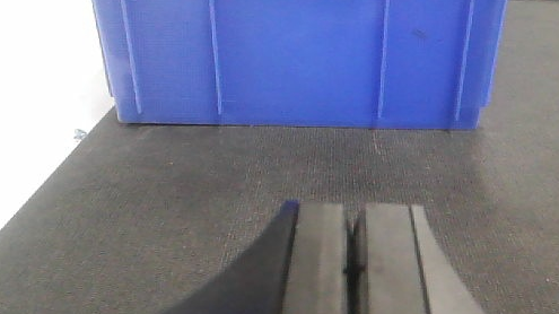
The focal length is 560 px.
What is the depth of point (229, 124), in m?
0.478
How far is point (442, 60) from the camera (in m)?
0.470
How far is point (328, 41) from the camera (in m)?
0.451
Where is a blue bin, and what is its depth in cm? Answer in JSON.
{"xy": [254, 6], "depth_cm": 42.9}
